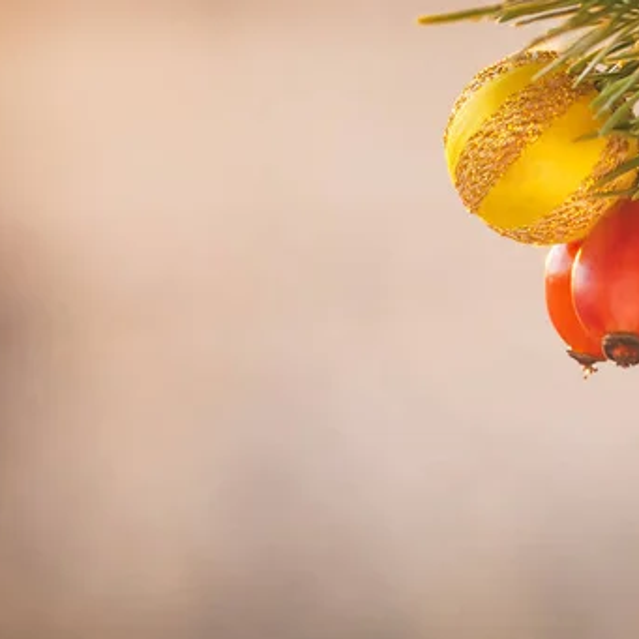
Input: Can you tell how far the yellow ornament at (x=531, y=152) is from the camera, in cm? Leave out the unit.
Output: 23.0
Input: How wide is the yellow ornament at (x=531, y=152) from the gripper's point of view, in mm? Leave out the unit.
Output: 26
